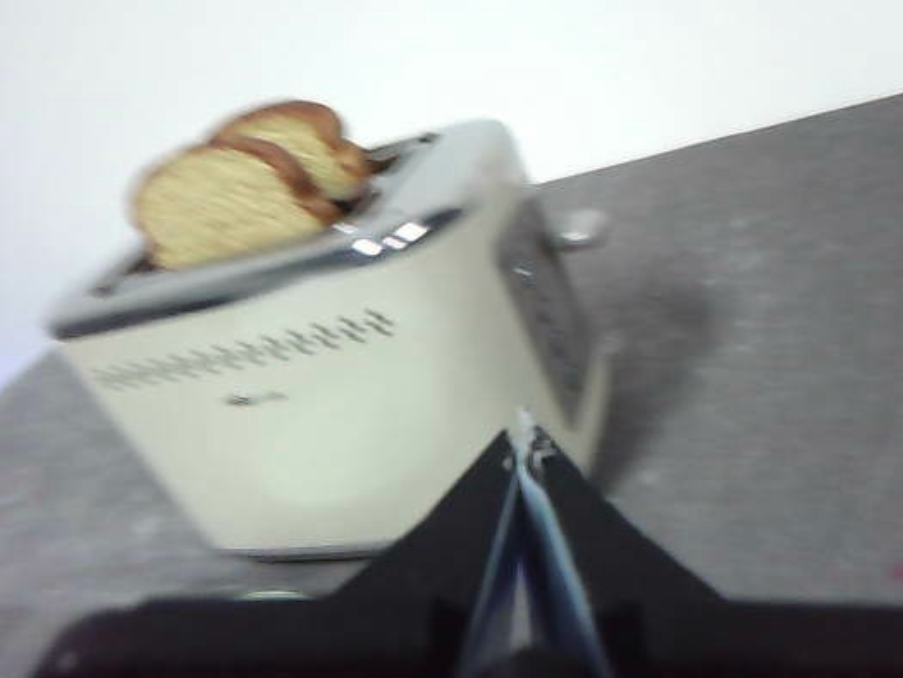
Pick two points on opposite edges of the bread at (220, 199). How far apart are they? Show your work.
Physical size ~ 8.9 cm
Edge pixels: (137, 223), (308, 176)
Size in pixels = sqrt((308 - 137)**2 + (223 - 176)**2) = 177 px
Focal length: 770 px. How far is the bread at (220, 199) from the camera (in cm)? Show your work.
Distance = focal length * physical size / size in pixels = 770 * 8.9 / 177 = 38.7 cm
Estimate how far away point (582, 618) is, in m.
0.08
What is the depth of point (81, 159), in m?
0.90
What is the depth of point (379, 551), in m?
0.41
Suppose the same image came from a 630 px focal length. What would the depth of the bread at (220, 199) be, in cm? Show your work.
Distance = focal length * physical size / size in pixels = 630 * 8.9 / 177 = 31.7 cm
